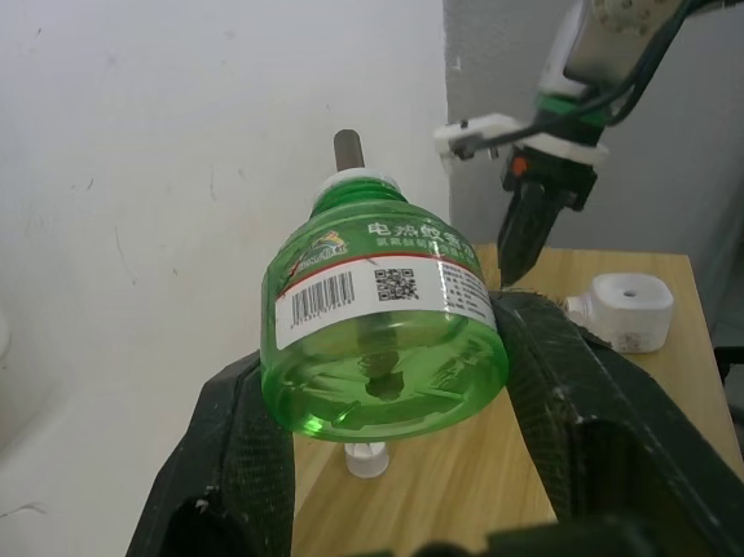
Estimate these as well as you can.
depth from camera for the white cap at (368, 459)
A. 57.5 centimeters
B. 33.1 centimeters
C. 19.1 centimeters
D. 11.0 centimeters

B.

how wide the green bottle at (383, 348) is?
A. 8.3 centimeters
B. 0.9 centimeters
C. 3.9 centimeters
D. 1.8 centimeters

C.

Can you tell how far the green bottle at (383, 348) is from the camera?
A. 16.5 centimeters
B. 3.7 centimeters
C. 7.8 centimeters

C.

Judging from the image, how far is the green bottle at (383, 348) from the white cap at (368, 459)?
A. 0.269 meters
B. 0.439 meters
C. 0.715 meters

A.

